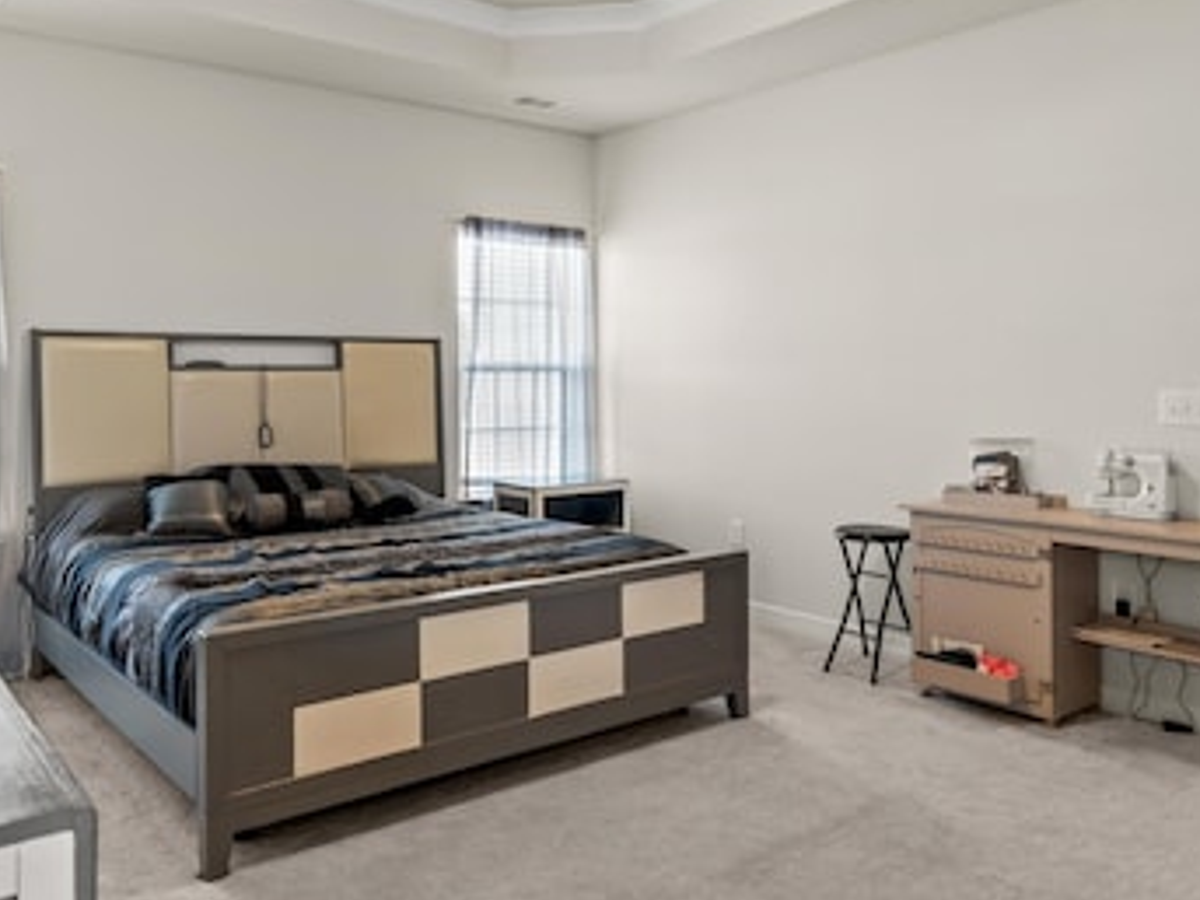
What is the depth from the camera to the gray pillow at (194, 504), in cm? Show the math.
Edge pixels: (146, 507), (229, 507)
Actual span across the line of sight ~ 33.5 cm
Span in the image = 229 - 146 = 83 px
Focal length ~ 1110 px
Depth = focal length * actual span / span in the image = 1110 * 33.5 / 83 = 448.0 cm
